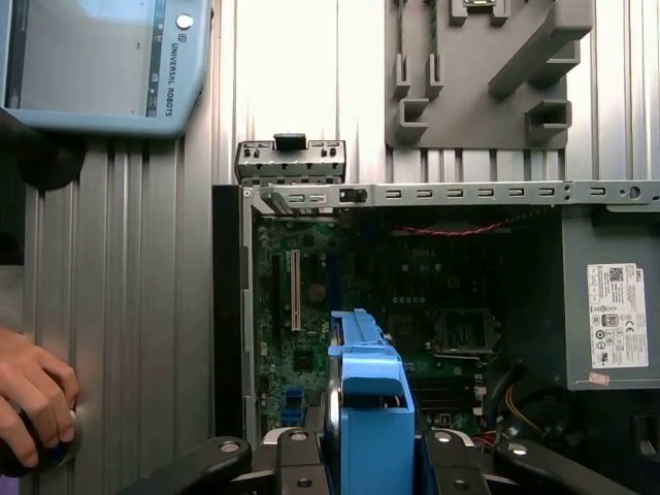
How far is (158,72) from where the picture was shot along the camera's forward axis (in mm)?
433

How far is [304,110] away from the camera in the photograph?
18.30 inches

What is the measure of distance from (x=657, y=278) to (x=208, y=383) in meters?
0.43

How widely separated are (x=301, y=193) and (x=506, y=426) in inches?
13.48

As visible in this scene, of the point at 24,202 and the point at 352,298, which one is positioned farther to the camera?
the point at 24,202

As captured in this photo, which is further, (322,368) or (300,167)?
(322,368)

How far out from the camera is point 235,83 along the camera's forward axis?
0.47m

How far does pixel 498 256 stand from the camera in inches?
16.60

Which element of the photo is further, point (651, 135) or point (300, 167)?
point (651, 135)

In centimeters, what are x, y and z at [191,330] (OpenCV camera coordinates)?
(-15.6, 8.7, 45.8)

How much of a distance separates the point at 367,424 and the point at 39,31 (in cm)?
54.2

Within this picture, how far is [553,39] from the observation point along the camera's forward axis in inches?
13.41

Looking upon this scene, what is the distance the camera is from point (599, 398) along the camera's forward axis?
41.3 cm

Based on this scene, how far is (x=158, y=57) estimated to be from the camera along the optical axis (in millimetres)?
434

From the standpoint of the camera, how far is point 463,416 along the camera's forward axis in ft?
1.44

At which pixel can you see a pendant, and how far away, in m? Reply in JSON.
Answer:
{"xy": [102, 61], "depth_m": 0.437}

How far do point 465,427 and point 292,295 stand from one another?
236 millimetres

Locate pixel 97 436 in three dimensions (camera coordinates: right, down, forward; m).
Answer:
(-0.263, 0.208, 0.456)
